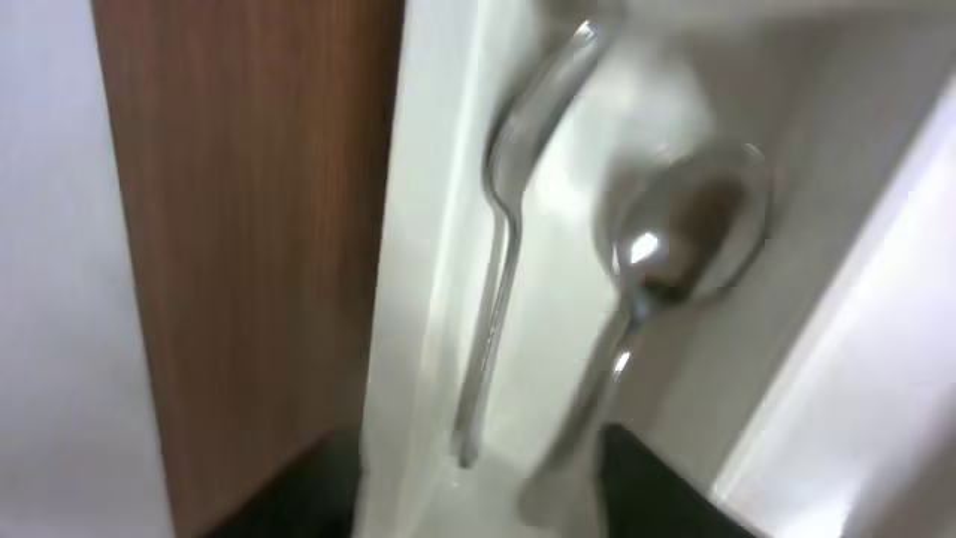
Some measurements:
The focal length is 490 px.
is it lined up with the shiny metal spoon at (689, 233) within 0.036 m or not
(yes/no)
No
Looking at this photo, what's the depth of the shiny metal spoon at (689, 233) (metres)? Round it. Just the number.
0.16
